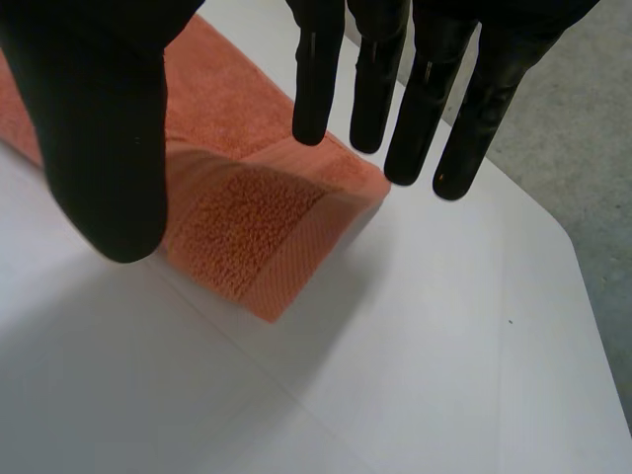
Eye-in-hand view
Determine whether point (526, 311) is positioned farther from the camera than point (520, 152). True or false?
False.
